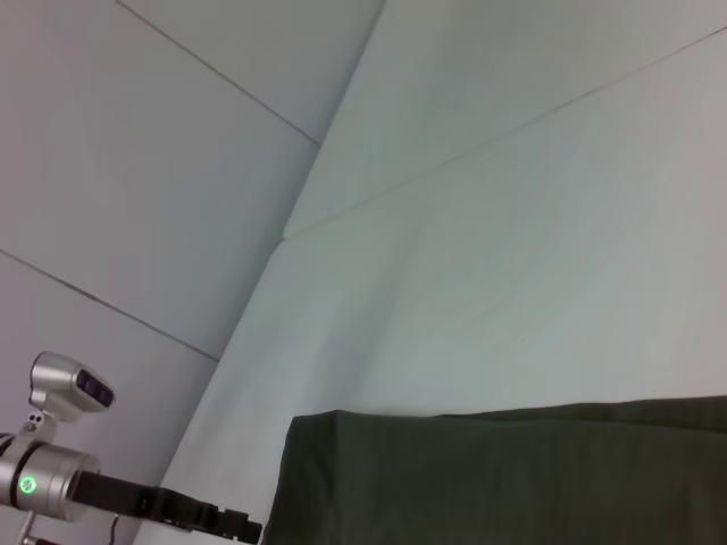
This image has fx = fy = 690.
Q: For the log: distance between the shirt at (511,478) and point (312,527)?
A: Around 20.3 cm.
Q: Depth estimate for point (577,51), please.
A: Around 60.9 cm.
Q: Which of the two, the shirt at (511,478) or point (58,386), is further from the camera?
A: Point (58,386).
